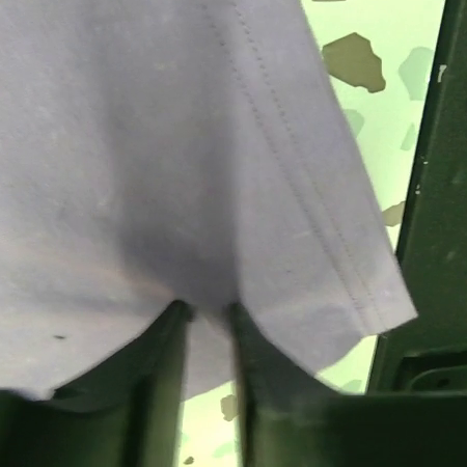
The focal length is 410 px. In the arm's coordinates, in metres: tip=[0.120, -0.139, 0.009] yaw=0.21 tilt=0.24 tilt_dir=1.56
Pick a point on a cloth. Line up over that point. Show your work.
Cloth: at (112, 154)
Where the gripper would land: (208, 305)
Offset right in the image ≈ -0.025 m
Offset up in the image ≈ 0.060 m
Image right, in the arm's axes = (cos(yaw), sin(yaw)) = (cos(0.21), sin(0.21)) = (0.978, 0.208)
Image up, in the arm's axes = (-sin(yaw), cos(yaw)) = (-0.208, 0.978)
Move = offset right × image right + offset up × image up = -0.025 × (0.978, 0.208) + 0.060 × (-0.208, 0.978) = (-0.037, 0.053) m
New position = tip + move = (0.120, -0.139) + (-0.037, 0.053) = (0.083, -0.086) m
Distance to move = √((-0.037)² + 0.053²) = 0.065 m
Lined up before the move (within 0.02 m)? 0.065 ≥ 0.02, so no
